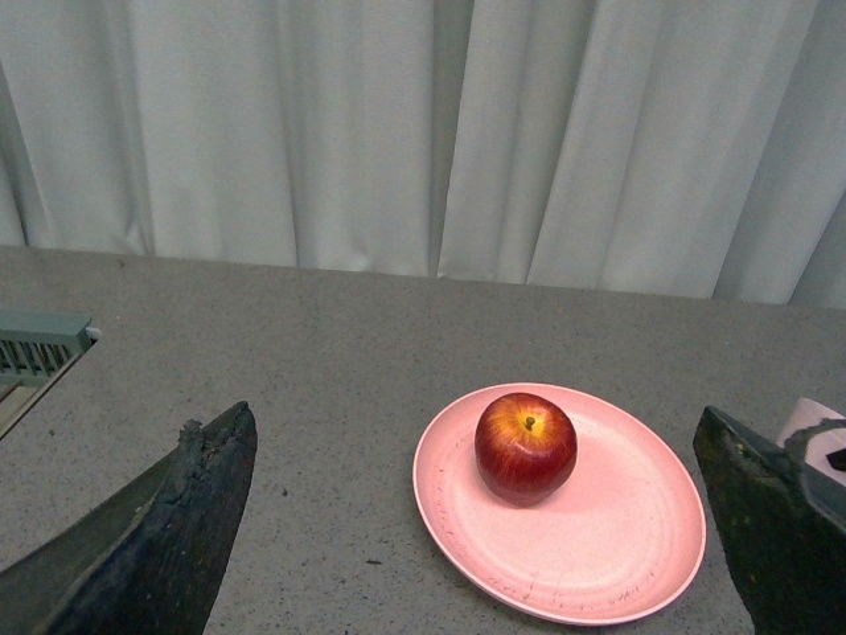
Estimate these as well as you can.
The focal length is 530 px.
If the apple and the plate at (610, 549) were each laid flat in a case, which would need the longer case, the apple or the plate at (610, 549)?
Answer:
the plate
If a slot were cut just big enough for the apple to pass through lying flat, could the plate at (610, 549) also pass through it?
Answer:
no
